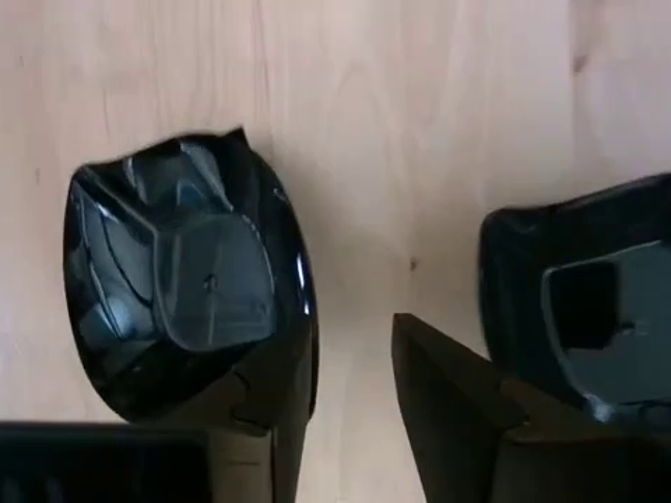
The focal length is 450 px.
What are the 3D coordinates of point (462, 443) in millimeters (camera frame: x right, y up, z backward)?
(20, -30, -72)

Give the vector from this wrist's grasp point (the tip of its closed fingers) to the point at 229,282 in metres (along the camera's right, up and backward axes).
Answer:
(-0.034, 0.010, -0.034)

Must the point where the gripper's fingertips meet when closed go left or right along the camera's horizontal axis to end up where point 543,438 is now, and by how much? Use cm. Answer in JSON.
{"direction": "right", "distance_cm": 2.5}

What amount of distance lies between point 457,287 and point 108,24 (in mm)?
160

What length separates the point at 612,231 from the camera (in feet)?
0.420

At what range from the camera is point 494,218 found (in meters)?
0.138

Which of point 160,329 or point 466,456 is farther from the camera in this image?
point 160,329

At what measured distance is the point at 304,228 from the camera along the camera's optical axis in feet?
0.527

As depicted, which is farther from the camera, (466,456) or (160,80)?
(160,80)

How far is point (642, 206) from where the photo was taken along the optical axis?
123mm

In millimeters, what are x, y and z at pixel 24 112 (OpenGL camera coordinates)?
(-128, 57, -175)

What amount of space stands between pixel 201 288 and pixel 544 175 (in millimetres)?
114

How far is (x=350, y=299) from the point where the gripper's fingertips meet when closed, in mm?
52

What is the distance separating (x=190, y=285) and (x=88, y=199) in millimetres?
41

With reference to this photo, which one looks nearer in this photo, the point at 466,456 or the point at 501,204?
the point at 466,456

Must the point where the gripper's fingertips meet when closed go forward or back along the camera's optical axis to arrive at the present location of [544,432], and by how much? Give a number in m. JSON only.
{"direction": "back", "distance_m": 0.051}

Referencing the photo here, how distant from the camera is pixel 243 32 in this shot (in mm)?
156

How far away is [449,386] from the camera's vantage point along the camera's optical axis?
0.076m

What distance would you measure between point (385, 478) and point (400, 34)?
155 millimetres

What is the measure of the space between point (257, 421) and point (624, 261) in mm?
116

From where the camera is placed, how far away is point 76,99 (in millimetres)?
170

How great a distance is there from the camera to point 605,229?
0.420 feet

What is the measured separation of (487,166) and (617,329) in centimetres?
6.2

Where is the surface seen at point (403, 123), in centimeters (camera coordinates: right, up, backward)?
(2.2, 4.2, -15.1)

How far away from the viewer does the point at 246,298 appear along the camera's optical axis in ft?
0.470
